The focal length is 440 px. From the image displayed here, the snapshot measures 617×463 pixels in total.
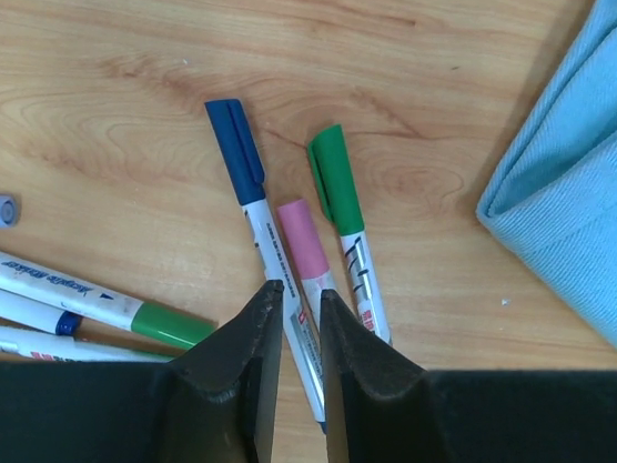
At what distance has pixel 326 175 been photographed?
0.17m

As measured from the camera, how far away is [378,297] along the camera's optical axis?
0.17 metres

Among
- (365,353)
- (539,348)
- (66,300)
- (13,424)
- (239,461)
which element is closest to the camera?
(13,424)

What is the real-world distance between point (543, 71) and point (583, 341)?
0.12m

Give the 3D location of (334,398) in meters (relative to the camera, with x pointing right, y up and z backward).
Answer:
(0.005, -0.034, -0.087)

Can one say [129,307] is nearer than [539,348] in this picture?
Yes

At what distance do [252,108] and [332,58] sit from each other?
0.04m

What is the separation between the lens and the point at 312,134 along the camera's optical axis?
17.4cm

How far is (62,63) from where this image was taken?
165 mm

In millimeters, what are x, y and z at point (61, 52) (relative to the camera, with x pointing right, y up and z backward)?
(-95, 69, -164)

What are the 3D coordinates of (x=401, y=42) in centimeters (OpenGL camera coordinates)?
(3.7, 7.5, -17.4)

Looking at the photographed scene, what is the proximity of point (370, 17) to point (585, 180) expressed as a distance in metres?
0.10

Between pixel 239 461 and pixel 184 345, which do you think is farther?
pixel 184 345

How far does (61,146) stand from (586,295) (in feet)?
0.70

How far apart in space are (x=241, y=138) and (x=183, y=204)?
0.04 metres

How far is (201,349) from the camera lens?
87 mm

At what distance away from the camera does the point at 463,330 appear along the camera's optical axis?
0.19 metres

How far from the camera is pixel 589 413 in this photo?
3.2 centimetres

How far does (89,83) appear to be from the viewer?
0.17 metres

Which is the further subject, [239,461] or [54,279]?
[54,279]

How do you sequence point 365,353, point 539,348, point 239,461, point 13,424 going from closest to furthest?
point 13,424 < point 239,461 < point 365,353 < point 539,348

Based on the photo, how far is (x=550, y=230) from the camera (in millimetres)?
159

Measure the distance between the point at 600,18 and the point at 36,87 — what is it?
217 millimetres
